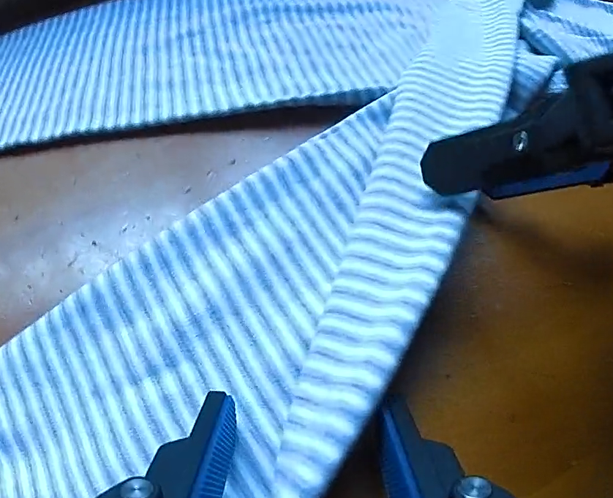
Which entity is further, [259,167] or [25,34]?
[25,34]

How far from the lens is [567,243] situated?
0.161m

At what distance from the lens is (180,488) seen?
7.6 cm

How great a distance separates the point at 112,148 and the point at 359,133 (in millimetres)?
107

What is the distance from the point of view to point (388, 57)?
0.212 metres

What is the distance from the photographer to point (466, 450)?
0.393 feet

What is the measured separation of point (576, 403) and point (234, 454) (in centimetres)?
11.3

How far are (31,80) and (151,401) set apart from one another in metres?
0.202

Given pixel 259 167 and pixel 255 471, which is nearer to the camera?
pixel 255 471

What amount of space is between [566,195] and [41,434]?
0.221 meters

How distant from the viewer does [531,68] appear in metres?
0.186

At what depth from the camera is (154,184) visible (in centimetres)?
17.2

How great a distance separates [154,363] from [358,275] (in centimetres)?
6.7

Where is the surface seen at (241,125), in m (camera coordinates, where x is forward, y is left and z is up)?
(0.190, 0.028, 0.054)

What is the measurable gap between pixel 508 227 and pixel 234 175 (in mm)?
108

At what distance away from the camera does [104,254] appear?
0.505 ft

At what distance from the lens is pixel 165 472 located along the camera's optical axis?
81mm

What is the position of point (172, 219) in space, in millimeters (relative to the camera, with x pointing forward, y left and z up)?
(162, 50, 11)

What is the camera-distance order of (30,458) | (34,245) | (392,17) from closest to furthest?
(30,458)
(34,245)
(392,17)

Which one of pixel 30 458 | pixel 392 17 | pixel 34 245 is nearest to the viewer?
pixel 30 458

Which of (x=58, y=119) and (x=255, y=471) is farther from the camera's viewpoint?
(x=58, y=119)

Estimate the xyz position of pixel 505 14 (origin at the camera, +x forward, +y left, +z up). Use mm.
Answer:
(208, -109, 132)

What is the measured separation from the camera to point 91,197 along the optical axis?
169 millimetres
